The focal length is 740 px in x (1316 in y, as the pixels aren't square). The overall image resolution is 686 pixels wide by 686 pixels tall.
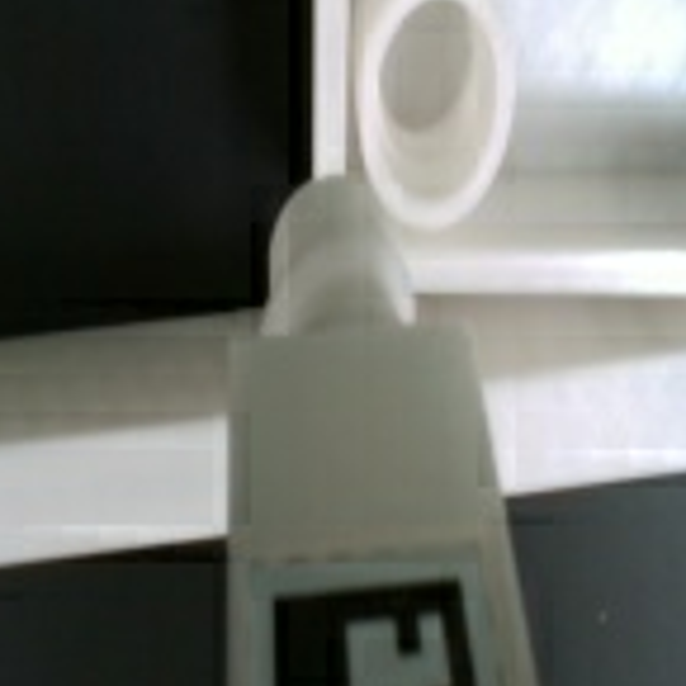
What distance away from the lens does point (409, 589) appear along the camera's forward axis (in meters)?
0.076

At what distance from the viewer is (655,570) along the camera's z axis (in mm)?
241

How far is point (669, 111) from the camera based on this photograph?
0.628 feet

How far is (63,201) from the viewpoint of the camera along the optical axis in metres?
0.193

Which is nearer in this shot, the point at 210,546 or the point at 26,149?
the point at 26,149

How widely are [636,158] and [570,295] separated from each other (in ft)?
0.093

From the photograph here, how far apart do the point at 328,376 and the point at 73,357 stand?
0.129 metres

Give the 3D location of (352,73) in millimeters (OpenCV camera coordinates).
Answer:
(2, -33, 162)

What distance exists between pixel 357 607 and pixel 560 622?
0.187 m

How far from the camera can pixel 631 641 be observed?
0.249 m

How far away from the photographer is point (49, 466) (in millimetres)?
181

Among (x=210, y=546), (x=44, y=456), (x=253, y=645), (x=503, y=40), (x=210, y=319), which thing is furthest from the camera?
(x=210, y=546)

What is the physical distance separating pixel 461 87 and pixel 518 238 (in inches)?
0.96

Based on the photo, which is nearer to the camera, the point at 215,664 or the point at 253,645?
the point at 253,645

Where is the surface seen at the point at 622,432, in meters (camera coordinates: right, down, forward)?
(0.069, 0.013, 0.186)

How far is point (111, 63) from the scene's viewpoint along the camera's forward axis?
18.3 cm

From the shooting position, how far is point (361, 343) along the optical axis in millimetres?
90

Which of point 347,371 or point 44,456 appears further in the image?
point 44,456

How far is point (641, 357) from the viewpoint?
18.2 cm

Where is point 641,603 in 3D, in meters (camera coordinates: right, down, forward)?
(0.097, 0.048, 0.244)

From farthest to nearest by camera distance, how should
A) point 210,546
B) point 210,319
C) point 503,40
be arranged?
point 210,546
point 210,319
point 503,40

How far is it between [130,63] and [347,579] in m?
0.130

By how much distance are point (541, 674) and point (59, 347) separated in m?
0.164
